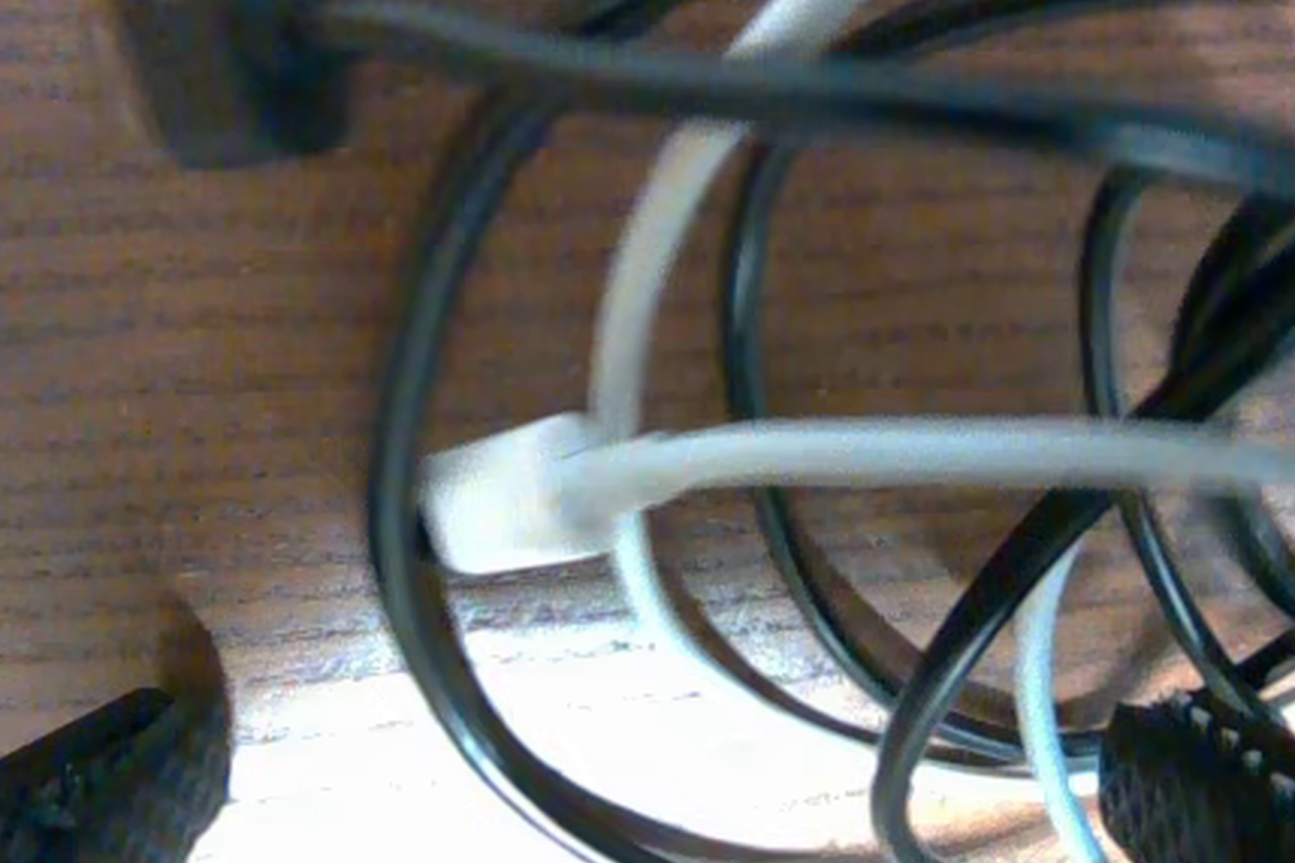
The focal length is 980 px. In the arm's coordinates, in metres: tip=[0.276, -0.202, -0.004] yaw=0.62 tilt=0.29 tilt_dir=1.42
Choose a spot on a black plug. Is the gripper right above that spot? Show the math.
Black plug: at (212, 7)
Where the gripper would land: (638, 696)
Error right in the picture ≈ -0.036 m
Error up in the picture ≈ 0.067 m
Picture right, in the arm's axes = (cos(yaw), sin(yaw)) = (cos(0.62), sin(0.62)) = (0.814, 0.581)
Picture up, in the arm's axes = (-sin(yaw), cos(yaw)) = (-0.581, 0.814)
Move = error right × picture right + error up × picture up = -0.036 × (0.814, 0.581) + 0.067 × (-0.581, 0.814) = (-0.068, 0.034) m
Target = tip + move = (0.276, -0.202) + (-0.068, 0.034) = (0.208, -0.168) m
Length of the move = √((-0.068)² + 0.034²) = 0.076 m
Lined up (within 0.02 m)? 0.076 ≥ 0.02, so no
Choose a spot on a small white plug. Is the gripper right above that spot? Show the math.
Small white plug: at (499, 523)
Where the gripper would land: (638, 696)
Error right in the picture ≈ -0.014 m
Error up in the picture ≈ 0.021 m
Picture right, in the arm's axes = (cos(yaw), sin(yaw)) = (cos(0.62), sin(0.62)) = (0.814, 0.581)
Picture up, in the arm's axes = (-sin(yaw), cos(yaw)) = (-0.581, 0.814)
Move = error right × picture right + error up × picture up = -0.014 × (0.814, 0.581) + 0.021 × (-0.581, 0.814) = (-0.024, 0.009) m
Target = tip + move = (0.276, -0.202) + (-0.024, 0.009) = (0.252, -0.193) m
Length of the move = √((-0.024)² + 0.009²) = 0.026 m
Lined up (within 0.02 m)? 0.026 ≥ 0.02, so no
